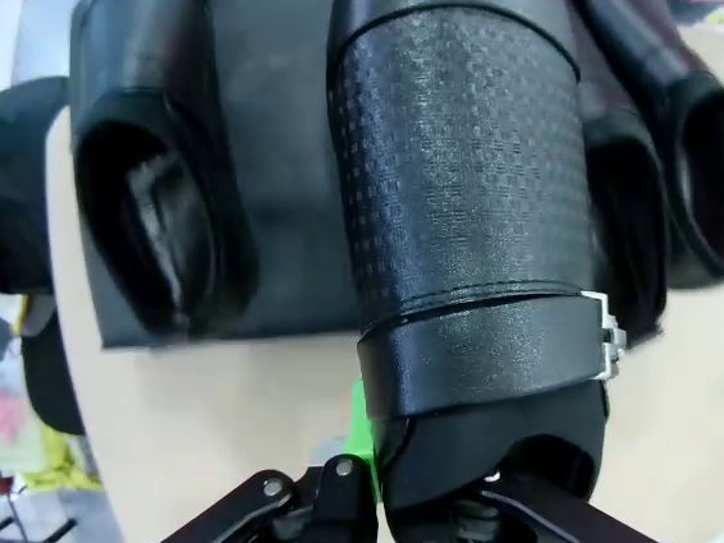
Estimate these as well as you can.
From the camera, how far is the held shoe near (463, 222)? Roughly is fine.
approximately 0.10 metres
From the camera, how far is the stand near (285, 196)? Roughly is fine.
approximately 0.28 metres
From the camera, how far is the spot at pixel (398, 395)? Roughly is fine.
approximately 0.10 metres
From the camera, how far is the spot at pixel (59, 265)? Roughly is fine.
approximately 0.36 metres
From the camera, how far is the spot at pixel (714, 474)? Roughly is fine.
approximately 0.37 metres
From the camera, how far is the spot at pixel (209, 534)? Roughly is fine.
approximately 0.09 metres
